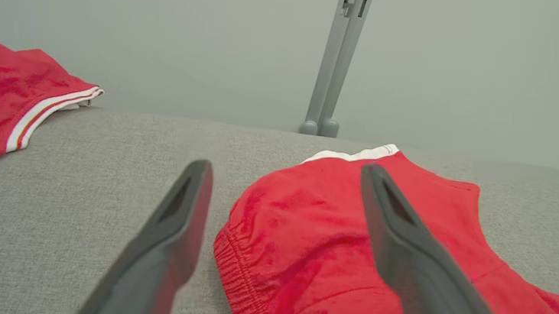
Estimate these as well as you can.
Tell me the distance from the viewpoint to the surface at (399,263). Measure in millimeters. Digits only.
80

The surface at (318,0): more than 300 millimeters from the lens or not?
yes

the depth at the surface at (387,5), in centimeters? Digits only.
69.6

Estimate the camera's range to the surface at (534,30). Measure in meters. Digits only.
0.770

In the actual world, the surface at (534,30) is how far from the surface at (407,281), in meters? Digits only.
0.905

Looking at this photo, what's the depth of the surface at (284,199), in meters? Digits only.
0.271

